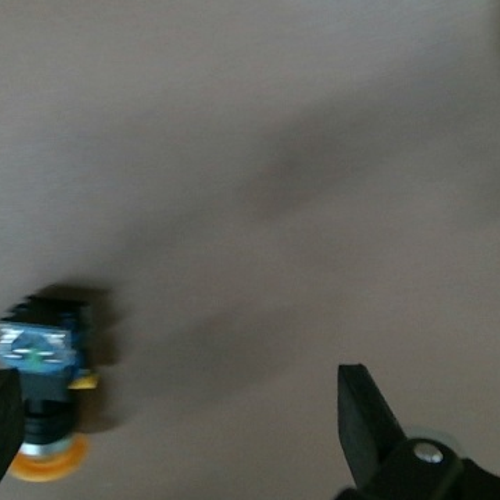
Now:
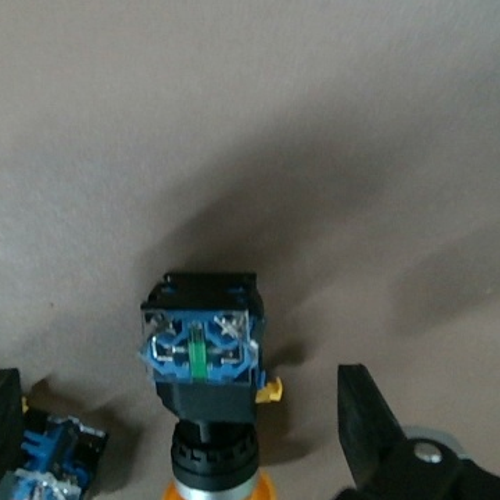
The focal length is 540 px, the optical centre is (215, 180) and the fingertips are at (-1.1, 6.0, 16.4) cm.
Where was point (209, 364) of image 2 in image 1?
[41, 362]
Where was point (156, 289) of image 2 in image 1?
[16, 308]
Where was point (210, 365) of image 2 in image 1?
[42, 362]
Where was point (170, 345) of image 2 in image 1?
[17, 347]
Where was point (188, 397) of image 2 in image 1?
[28, 383]
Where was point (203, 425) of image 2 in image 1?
[38, 402]
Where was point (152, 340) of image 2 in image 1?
[5, 343]
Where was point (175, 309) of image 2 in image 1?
[23, 323]
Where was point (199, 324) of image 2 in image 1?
[37, 335]
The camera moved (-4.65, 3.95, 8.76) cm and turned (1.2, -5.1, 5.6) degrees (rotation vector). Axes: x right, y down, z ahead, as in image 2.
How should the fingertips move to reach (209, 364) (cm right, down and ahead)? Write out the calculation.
In image 1: (41, 362)
Lens distortion: small
Without the rotation = (41, 362) rotated by (-1.2, 5.1, -5.6) degrees = (110, 384)
Shift in x = 110 - 209 = -99 px
Pixels from centre = 110 - 215 = -105 px
Depth = (focal length * move right - pixels from centre * move ahead) / shift = (540 * (-4.65) - (-105) * 8.76) / (-99) = (-2511 - (-919.8)) / (-99) = -1591.2 / (-99) = 16.1 cm
Right of the camera = (x - centre x) * depth / focal length = (209 - 215) * 16.1 / 540 = -0.2 cm
Down from the camera = (y - centre y) * depth / focal length = (364 - 180) * 16.1 / 540 = 5.5 cm
Offset = (right, down, depth) - fingertips = (-0.2, 5.5, 16.1) - (-1.1, 6.0, 16.4) = (0.9, -0.5, -0.3) cm
If I closed now, would that point be between the fingertips? yes
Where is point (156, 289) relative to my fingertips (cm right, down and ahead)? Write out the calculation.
In image 1: (16, 308)
Lens distortion: small
Without the rotation = (16, 308) rotated by (-1.2, 5.1, -5.6) degrees = (82, 332)
Shift in x = 82 - 156 = -74 px
Pixels from centre = 82 - 215 = -133 px
Depth = (focal length * move right - pixels from centre * move ahead) / shift = (540 * (-4.65) - (-133) * 8.76) / (-74) = (-2511 - (-1165.08)) / (-74) = -1345.92 / (-74) = 18.2 cm
Right of the camera = (x - centre x) * depth / focal length = (156 - 215) * 18.2 / 540 = -2.0 cm
Down from the camera = (y - centre y) * depth / focal length = (289 - 180) * 18.2 / 540 = 3.7 cm
Offset = (right, down, depth) - fingertips = (-2.0, 3.7, 18.2) - (-1.1, 6.0, 16.4) = (-0.9, -2.3, 1.8) cm
If I closed now, would that point be between the fingertips? no
